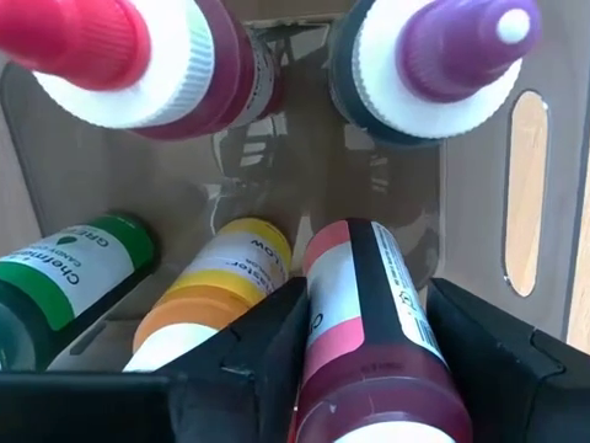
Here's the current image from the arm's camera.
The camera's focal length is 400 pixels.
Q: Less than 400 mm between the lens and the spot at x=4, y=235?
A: yes
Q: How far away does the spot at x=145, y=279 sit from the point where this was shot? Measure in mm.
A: It's roughly 189 mm from the lens.
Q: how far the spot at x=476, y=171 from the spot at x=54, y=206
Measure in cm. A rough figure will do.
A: About 18 cm, straight-line.
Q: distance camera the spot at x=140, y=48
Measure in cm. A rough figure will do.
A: Around 6 cm.
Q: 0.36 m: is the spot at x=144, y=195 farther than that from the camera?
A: no
